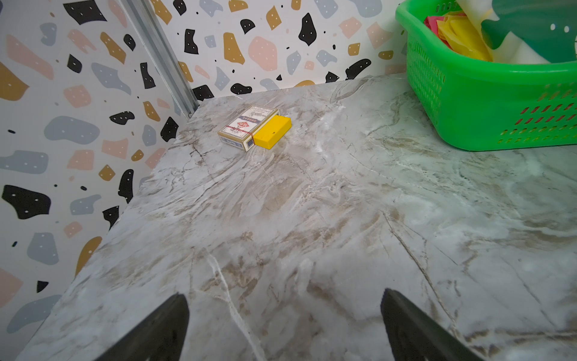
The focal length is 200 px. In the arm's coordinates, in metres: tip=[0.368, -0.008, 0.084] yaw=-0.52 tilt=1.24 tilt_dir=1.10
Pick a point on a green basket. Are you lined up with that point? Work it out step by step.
Green basket: pixel (493, 106)
Where the gripper would land if lowered straight down: (302, 333)
Gap right in the picture ≈ 0.184 m
Gap up in the picture ≈ 0.139 m
Picture right, in the arm's axes = (cos(yaw), sin(yaw)) = (cos(-0.52), sin(-0.52)) = (0.868, -0.497)
Picture up, in the arm's axes = (-sin(yaw), cos(yaw)) = (0.497, 0.868)
Move = gap right × picture right + gap up × picture up = 0.184 × (0.868, -0.497) + 0.139 × (0.497, 0.868) = (0.229, 0.029) m
Goal = tip + move = (0.368, -0.008) + (0.229, 0.029) = (0.597, 0.021) m
Length of the move = √(0.229² + 0.029²) = 0.231 m
Lined up (within 0.02 m)? 0.231 ≥ 0.02, so no
